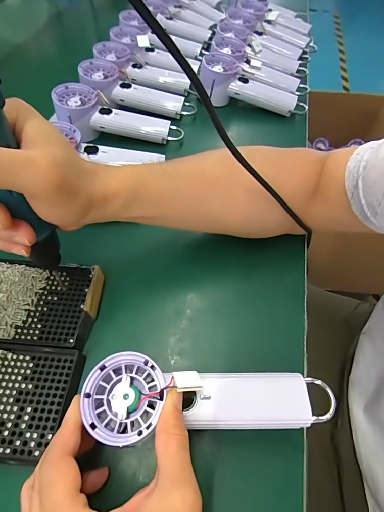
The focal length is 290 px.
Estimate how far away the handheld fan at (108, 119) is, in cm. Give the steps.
Edges: (52, 89), (178, 141)
Real size: about 21.2 cm
Size in the image = sqrt((178 - 52)^2 + (141 - 89)^2) = 136 px
Distance from the camera = focal length * real size / size in the image = 290 * 21.2 / 136 = 45.2 cm
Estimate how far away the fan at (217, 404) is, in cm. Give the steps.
Edges: (81, 417), (333, 391)
Real size: about 19.6 cm
Size in the image = sqrt((333 - 81)^2 + (417 - 391)^2) = 253 px
Distance from the camera = focal length * real size / size in the image = 290 * 19.6 / 253 = 22.5 cm
